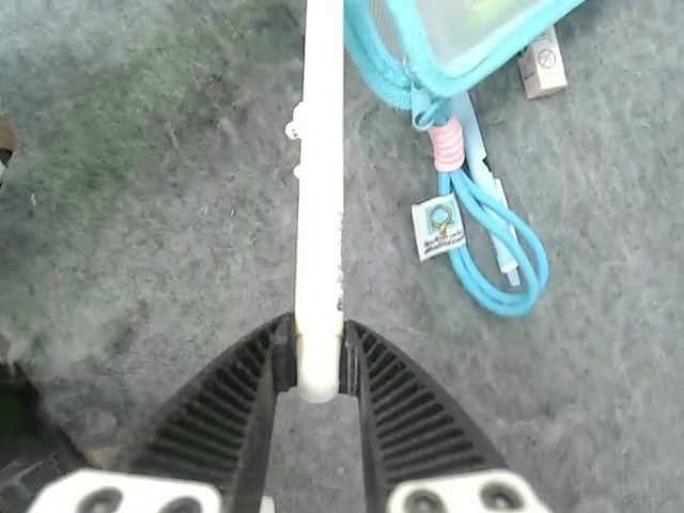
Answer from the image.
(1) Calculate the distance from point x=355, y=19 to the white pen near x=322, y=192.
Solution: 9.7 cm
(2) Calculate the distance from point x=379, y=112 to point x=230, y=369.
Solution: 18.4 cm
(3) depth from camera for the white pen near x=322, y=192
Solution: 13.7 cm
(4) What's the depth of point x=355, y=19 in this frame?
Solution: 19.4 cm
